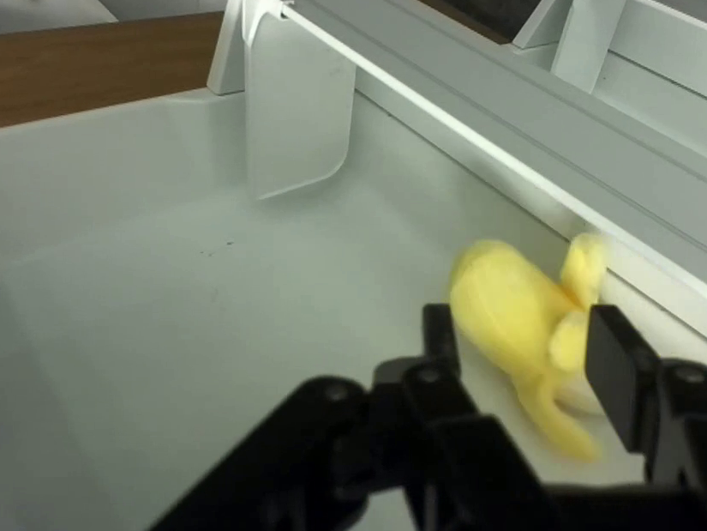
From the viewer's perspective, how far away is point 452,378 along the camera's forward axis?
0.12m

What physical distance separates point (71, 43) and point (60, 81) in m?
0.12

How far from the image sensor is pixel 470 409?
0.372ft

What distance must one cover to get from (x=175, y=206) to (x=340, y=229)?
120 millimetres

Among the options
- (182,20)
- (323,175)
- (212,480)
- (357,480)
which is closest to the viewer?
(212,480)

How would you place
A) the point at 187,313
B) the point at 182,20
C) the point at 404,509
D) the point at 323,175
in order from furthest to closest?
the point at 182,20 > the point at 323,175 > the point at 187,313 > the point at 404,509

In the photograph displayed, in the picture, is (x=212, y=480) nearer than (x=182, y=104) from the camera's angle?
Yes

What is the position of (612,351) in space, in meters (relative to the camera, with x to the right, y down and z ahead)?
(0.061, 0.020, 0.144)

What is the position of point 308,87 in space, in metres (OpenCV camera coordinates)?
(-0.030, -0.120, 0.426)

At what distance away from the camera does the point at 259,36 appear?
0.38 m

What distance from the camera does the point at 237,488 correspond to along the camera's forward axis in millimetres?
95

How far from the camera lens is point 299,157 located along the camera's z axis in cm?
45.7

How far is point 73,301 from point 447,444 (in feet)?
1.16

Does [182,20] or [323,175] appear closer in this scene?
[323,175]

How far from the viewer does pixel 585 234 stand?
341 millimetres

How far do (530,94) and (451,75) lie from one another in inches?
1.62

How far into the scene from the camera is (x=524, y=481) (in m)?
0.09

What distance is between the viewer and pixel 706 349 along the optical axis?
314 millimetres

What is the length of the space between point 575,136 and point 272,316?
0.716 ft

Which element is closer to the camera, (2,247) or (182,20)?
(2,247)

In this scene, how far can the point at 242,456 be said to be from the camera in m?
0.10

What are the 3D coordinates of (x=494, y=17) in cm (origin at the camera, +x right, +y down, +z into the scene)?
(34.6, -60.5, 151.3)

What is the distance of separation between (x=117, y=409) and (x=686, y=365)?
0.30m
